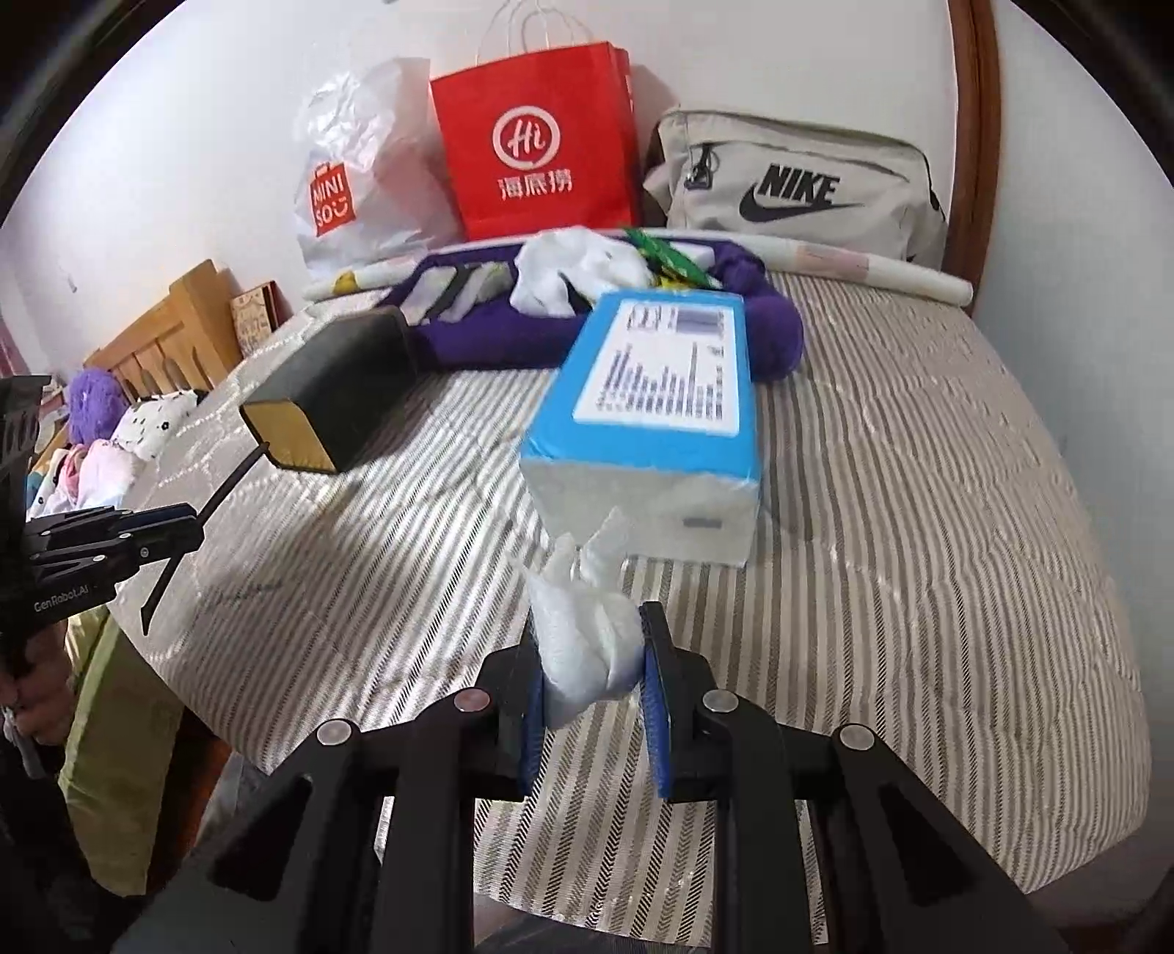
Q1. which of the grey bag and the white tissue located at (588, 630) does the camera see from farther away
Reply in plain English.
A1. The grey bag is further away.

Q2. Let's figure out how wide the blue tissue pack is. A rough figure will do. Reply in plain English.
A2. Close to 9 cm.

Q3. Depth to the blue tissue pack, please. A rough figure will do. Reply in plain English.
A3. Around 17 cm.

